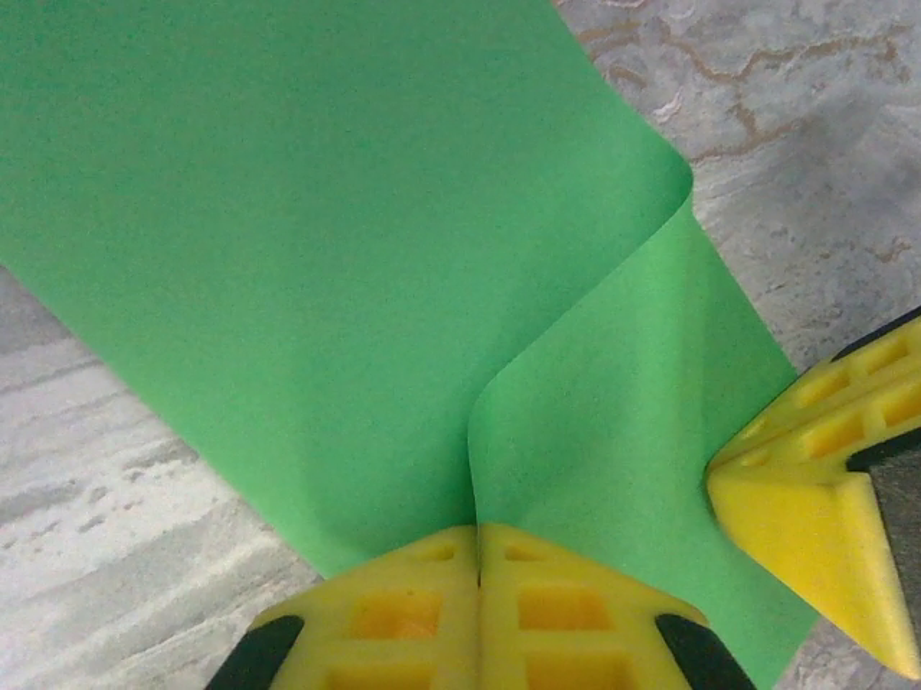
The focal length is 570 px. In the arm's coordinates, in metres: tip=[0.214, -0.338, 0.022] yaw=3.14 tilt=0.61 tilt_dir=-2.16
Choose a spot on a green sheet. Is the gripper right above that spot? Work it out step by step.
Green sheet: pixel (308, 214)
Where the gripper would land: (464, 548)
Offset right in the image ≈ -0.027 m
Offset up in the image ≈ 0.056 m
Image right, in the arm's axes = (cos(yaw), sin(yaw)) = (cos(3.14), sin(3.14)) = (-1.000, 0.002)
Image up, in the arm's axes = (-sin(yaw), cos(yaw)) = (-0.002, -1.000)
Move = offset right × image right + offset up × image up = -0.027 × (-1.000, 0.002) + 0.056 × (-0.002, -1.000) = (0.027, -0.056) m
New position = tip + move = (0.214, -0.338) + (0.027, -0.056) = (0.241, -0.394) m
Length of the move = √(0.027² + (-0.056)²) = 0.062 m
Lined up (within 0.02 m)? 0.062 ≥ 0.02, so no
